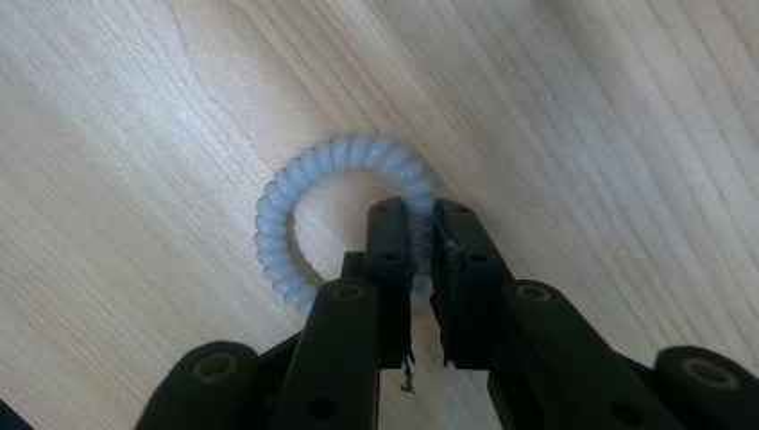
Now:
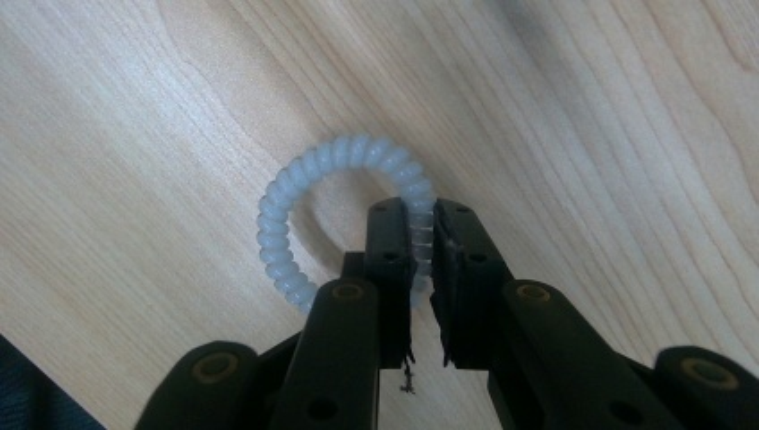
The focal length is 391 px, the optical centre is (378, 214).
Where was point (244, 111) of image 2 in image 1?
[275, 154]
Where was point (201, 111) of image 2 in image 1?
[227, 155]
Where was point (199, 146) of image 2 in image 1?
[225, 192]
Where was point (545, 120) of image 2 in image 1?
[615, 162]
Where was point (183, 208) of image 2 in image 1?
[206, 262]
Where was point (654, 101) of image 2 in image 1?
[743, 139]
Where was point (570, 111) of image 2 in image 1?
[644, 152]
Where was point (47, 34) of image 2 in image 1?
[57, 71]
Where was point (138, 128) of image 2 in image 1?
[157, 173]
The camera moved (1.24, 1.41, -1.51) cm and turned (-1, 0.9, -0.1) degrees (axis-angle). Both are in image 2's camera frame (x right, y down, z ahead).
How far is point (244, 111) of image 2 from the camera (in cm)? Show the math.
In image 1: (275, 154)
Lens distortion: small
Without the rotation = (275, 154) rotated by (1, -0.9, 0.1) degrees = (268, 147)
Parallax in y = 147 - 111 = 36 px
Pixels from centre = 147 - 214 = -67 px
Depth = (focal length · move down - pixels from centre · move ahead) / parallax = (391 · 1.41 - (-67) · (-1.51)) / 36 = (551.31 - 101.17) / 36 = 450.14 / 36 = 12.5 cm
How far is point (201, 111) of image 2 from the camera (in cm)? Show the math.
In image 1: (227, 155)
Lens distortion: small
Without the rotation = (227, 155) rotated by (1, -0.9, 0.1) degrees = (220, 147)
Parallax in y = 147 - 111 = 36 px
Pixels from centre = 147 - 214 = -67 px
Depth = (focal length · move down - pixels from centre · move ahead) / parallax = (391 · 1.41 - (-67) · (-1.51)) / 36 = (551.31 - 101.17) / 36 = 450.14 / 36 = 12.5 cm
